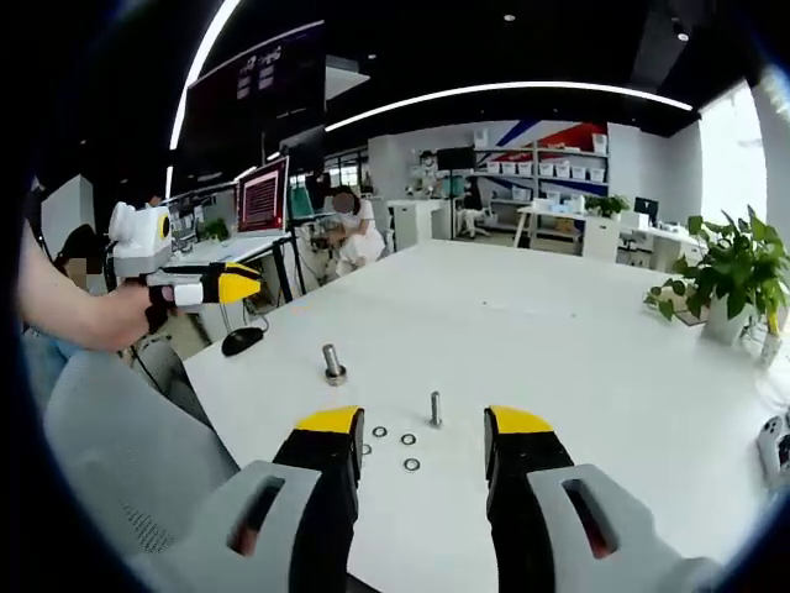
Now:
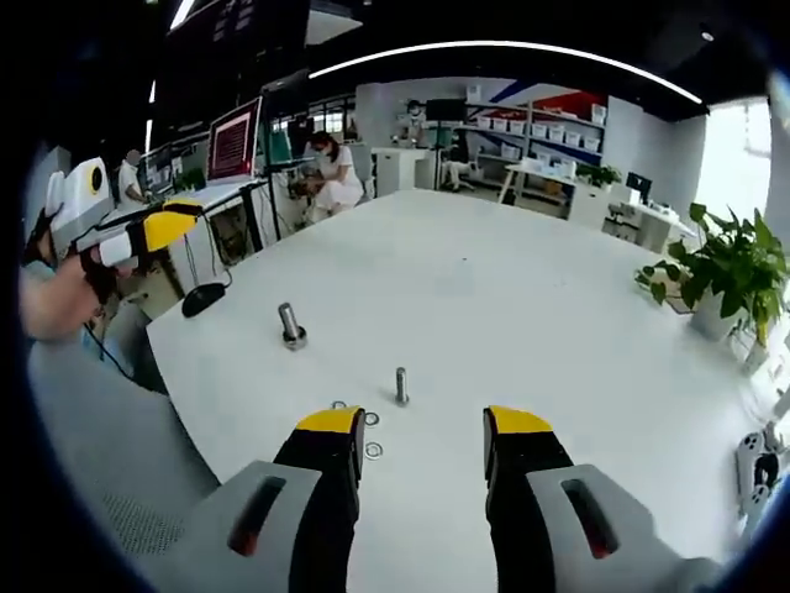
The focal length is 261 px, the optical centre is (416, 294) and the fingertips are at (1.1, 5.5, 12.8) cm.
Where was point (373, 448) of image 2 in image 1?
[411, 463]
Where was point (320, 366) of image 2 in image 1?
[360, 398]
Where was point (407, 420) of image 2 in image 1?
[442, 440]
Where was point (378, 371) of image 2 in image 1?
[414, 397]
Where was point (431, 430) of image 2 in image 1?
[462, 446]
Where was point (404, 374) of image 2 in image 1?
[438, 398]
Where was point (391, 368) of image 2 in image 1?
[427, 393]
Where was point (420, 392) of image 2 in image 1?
[455, 415]
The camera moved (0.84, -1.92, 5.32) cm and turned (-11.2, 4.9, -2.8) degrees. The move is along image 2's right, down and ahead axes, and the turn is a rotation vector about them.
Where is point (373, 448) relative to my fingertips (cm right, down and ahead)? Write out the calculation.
Match in image 1: (411, 463)
Lens distortion: too large to triangulate
Depth ≈ 23.7 cm
Right of the camera ≈ -4.6 cm
Down from the camera ≈ 16.2 cm
From the fingertips = (right, down, depth) − fingertips = (-4.6, 16.2, 23.7) − (1.1, 5.5, 12.8) = (-5.7, 10.7, 10.9) cm
Between the fingers? no
